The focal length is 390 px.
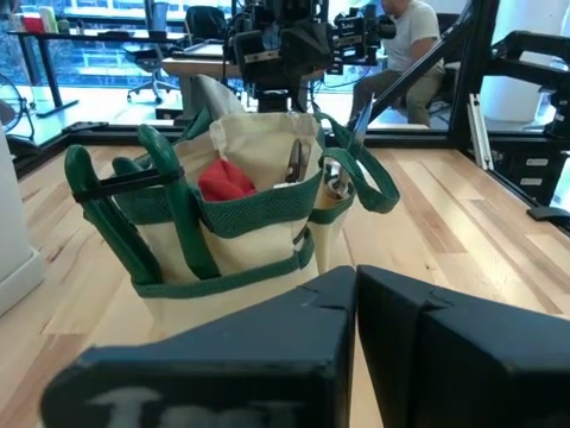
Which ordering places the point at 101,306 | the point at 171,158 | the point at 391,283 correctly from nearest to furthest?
1. the point at 391,283
2. the point at 171,158
3. the point at 101,306

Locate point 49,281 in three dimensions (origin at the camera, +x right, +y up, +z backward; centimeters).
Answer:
(-21.6, -6.2, -37.3)

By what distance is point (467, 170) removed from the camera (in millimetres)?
636

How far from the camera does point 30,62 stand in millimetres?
4349

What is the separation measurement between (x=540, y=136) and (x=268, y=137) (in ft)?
2.24

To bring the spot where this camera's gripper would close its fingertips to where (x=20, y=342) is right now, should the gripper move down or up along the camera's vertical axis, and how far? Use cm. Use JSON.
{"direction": "down", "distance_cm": 7.7}

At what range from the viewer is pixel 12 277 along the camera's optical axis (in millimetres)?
340

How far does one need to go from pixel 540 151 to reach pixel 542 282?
0.50 meters

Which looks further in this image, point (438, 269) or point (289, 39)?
point (289, 39)

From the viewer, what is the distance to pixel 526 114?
3.83 m

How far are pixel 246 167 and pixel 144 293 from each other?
0.527ft

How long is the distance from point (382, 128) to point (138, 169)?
0.65 m

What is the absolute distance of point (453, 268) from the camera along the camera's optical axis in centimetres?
38.3

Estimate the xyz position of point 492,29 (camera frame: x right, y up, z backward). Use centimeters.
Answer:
(36.1, 32.3, -63.8)

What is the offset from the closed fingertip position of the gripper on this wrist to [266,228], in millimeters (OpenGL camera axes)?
(-30, 12, -102)

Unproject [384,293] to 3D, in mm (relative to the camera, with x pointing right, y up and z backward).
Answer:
(21, -17, -80)

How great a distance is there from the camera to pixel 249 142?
13.77 inches

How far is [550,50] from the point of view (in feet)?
2.21

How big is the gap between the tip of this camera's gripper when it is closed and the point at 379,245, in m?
0.33

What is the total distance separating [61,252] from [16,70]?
4.96 meters

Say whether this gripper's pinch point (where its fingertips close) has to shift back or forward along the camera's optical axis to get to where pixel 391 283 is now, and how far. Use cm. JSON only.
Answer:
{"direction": "back", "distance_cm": 2.7}

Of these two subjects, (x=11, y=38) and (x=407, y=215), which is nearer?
(x=407, y=215)

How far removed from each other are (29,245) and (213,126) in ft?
0.66

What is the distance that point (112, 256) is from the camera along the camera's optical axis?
1.340 ft

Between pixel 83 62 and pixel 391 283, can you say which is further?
pixel 83 62

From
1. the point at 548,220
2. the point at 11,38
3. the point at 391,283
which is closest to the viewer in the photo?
the point at 391,283

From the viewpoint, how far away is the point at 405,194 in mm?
545
